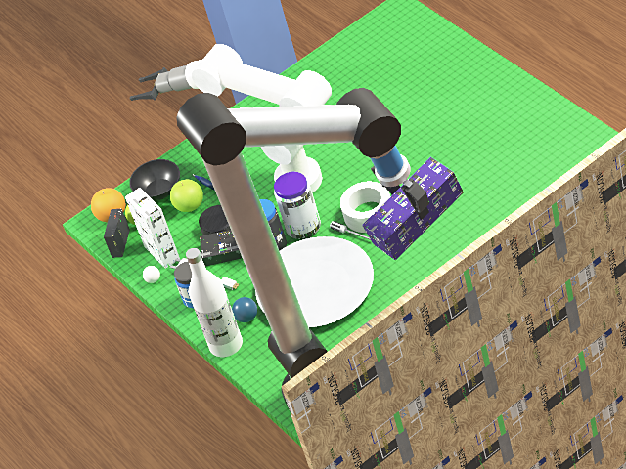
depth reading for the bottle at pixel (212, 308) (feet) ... 15.0
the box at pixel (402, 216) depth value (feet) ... 14.2
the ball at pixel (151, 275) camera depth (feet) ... 15.9
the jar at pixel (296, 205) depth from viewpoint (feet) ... 15.7
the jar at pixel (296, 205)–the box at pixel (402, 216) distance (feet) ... 1.7
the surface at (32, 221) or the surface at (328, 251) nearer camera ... surface at (328, 251)
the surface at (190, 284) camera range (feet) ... 15.0
